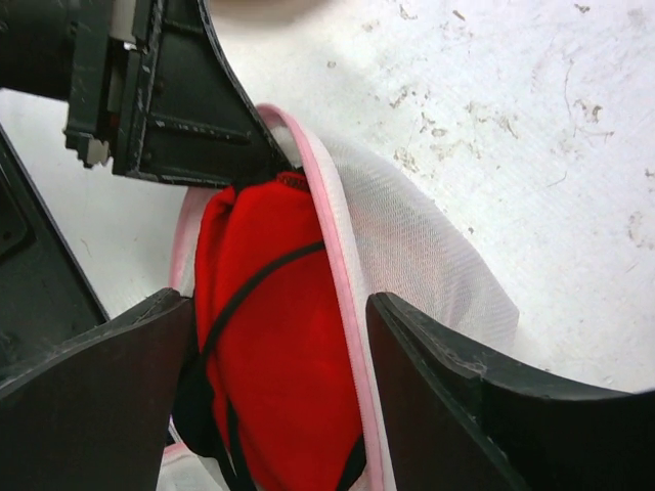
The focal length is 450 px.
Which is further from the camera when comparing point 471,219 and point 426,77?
point 426,77

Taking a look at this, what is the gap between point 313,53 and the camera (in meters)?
0.352

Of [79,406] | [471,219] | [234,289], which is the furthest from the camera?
[471,219]

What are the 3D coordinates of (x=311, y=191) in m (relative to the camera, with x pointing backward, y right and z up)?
(-0.175, -0.007, 0.021)

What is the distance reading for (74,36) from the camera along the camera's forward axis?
15.3cm

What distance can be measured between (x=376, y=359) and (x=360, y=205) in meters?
0.080

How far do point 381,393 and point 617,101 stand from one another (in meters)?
0.309

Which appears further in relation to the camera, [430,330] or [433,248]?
[433,248]

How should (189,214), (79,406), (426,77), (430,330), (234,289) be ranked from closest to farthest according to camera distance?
(79,406)
(430,330)
(234,289)
(189,214)
(426,77)

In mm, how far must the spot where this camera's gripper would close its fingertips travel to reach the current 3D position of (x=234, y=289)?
24

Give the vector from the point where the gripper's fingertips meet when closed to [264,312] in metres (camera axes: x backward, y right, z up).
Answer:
(-0.021, -0.007, -0.008)

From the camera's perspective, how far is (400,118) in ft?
1.079

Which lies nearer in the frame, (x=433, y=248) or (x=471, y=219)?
(x=433, y=248)

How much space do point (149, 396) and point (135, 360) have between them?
15 mm

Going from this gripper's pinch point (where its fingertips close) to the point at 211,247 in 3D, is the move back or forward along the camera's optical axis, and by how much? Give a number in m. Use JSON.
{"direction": "forward", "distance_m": 0.022}

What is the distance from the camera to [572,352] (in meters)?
0.269

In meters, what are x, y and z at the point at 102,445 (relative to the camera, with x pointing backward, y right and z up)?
(-0.077, -0.041, -0.037)

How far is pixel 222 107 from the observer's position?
0.610 feet

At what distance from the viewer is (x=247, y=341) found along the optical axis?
166 millimetres

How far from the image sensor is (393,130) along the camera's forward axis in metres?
0.325

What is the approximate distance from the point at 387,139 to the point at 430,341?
9.65 inches

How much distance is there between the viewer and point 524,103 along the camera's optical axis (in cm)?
33.1

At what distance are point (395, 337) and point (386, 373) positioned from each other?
0.017m

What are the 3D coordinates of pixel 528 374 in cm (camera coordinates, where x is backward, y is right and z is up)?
(-8.0, 3.5, -2.2)

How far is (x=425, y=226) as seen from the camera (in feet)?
0.672

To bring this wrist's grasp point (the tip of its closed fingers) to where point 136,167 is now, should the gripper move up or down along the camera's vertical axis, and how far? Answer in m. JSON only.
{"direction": "up", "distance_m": 0.050}

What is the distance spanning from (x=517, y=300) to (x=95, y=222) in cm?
28.7
